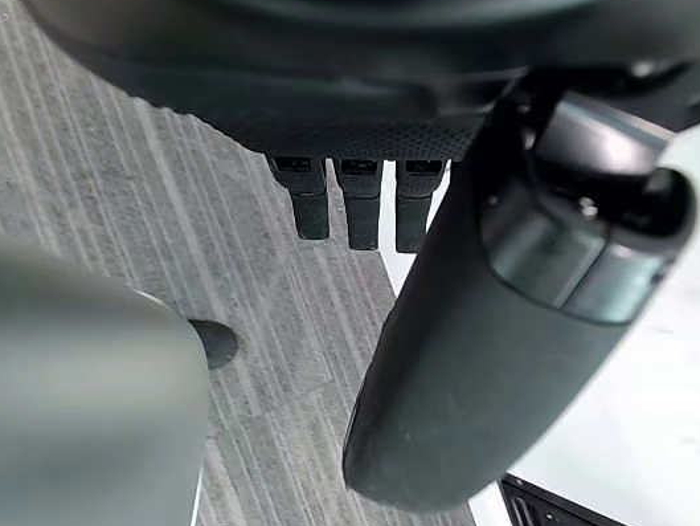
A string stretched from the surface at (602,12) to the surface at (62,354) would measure 17.2 centimeters.
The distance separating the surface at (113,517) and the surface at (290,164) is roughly 13.1 centimeters.
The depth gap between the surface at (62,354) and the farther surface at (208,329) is 41.0 centimeters.
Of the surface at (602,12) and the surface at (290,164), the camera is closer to the surface at (602,12).
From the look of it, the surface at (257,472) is 58.3 centimeters from the camera.
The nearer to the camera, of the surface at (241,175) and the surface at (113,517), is the surface at (113,517).
